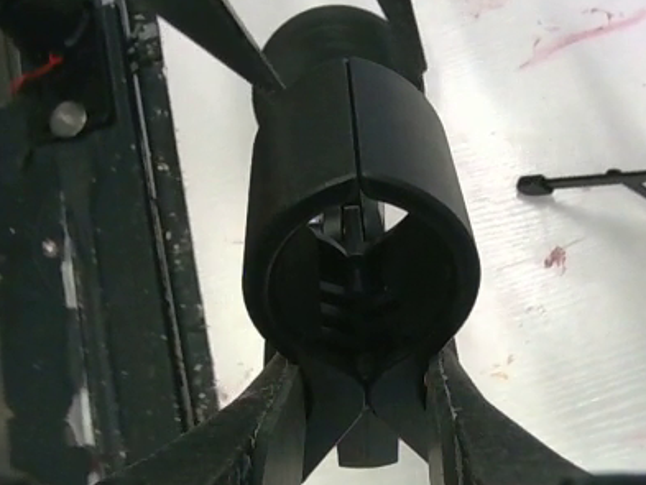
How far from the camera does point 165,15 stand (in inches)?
9.06

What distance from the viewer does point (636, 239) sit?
0.381 meters

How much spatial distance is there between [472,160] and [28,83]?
35.5cm

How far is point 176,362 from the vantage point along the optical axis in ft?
1.458

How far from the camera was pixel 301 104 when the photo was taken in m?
0.121

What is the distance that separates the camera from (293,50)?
375 mm

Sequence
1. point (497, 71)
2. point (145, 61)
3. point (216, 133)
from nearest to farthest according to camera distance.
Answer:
1. point (497, 71)
2. point (216, 133)
3. point (145, 61)

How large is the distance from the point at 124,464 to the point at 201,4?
1.034ft

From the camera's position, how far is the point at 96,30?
53.7 cm

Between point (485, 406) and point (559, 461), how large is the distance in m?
0.022

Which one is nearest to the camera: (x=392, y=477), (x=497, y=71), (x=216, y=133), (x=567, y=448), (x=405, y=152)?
(x=405, y=152)

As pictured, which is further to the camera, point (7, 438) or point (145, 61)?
point (145, 61)

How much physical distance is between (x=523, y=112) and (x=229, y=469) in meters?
0.393

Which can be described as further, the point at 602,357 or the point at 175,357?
the point at 175,357

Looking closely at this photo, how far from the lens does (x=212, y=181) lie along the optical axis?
18.70 inches

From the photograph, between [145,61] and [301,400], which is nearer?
[301,400]

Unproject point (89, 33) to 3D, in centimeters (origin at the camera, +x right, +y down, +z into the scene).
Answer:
(-18.2, -16.3, 53.7)

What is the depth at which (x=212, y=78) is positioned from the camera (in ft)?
1.652

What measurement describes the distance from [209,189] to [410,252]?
1.160ft

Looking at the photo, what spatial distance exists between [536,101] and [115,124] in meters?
0.312

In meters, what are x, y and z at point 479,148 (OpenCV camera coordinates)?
(0.105, -0.063, 0.428)

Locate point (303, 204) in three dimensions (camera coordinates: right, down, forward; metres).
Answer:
(-0.003, -0.006, 0.103)

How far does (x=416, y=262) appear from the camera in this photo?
0.439 feet
